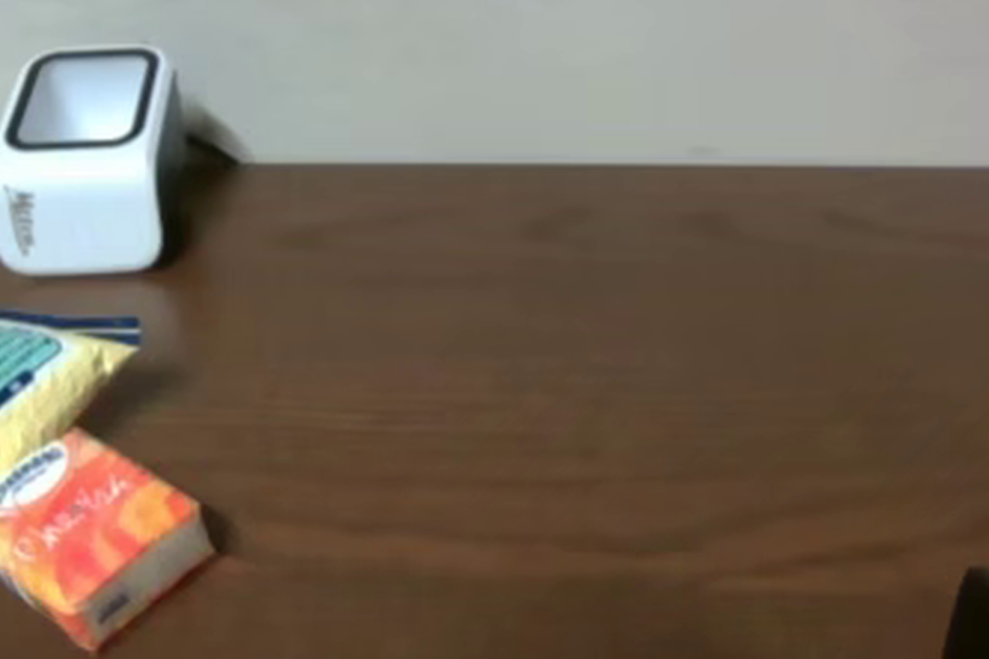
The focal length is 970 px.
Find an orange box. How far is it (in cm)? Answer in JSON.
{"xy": [84, 532], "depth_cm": 30.3}
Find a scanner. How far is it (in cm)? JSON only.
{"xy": [78, 155], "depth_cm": 48.5}
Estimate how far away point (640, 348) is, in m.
0.436
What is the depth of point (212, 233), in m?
0.549
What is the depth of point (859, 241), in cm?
51.6
